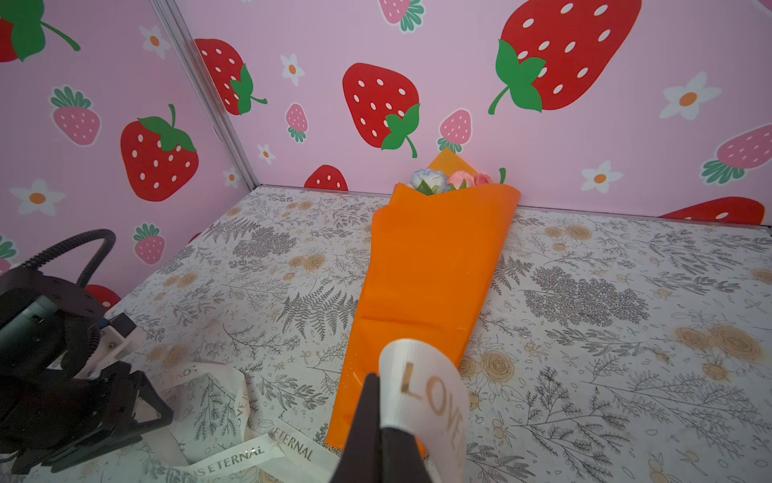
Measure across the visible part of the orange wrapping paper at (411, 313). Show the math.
Physical span ≈ 16.5 cm
Endpoints: (360, 296), (471, 333)
Apparent span = √((471 - 360)² + (333 - 296)²) = 117 px
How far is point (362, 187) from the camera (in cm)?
75.2
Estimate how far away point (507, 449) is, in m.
0.29
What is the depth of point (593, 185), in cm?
52.8
